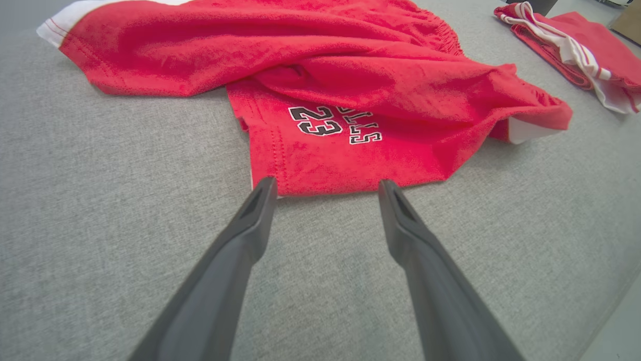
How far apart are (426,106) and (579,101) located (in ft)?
0.847

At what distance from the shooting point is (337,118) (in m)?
0.188

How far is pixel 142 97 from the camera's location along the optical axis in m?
0.182

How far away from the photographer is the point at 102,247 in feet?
0.413

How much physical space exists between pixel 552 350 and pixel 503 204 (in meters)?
0.095

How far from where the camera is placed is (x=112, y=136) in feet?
0.528

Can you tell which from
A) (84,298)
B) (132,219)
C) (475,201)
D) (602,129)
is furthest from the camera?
(602,129)

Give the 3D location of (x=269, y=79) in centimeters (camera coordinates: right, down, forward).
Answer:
(-3.7, -7.4, 18.2)

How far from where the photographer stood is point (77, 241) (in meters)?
0.125

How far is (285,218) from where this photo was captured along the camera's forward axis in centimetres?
14.8

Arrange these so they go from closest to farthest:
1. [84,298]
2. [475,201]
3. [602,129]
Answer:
[84,298] → [475,201] → [602,129]

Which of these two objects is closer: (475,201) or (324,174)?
(324,174)

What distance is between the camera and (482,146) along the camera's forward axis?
8.06 inches

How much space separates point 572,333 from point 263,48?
28.1 cm

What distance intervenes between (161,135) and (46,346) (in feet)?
0.401

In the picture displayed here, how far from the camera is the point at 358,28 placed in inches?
6.77

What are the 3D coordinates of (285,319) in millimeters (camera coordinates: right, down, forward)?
(-17, 68, 125)

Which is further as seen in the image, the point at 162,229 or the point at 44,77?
the point at 44,77

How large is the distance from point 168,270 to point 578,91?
1.470 ft

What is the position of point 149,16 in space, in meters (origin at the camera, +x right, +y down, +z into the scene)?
(-0.118, -0.113, 0.165)

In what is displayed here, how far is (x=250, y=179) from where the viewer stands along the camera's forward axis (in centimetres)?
15.7

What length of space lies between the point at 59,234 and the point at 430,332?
0.175 metres

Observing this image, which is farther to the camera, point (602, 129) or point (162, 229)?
point (602, 129)
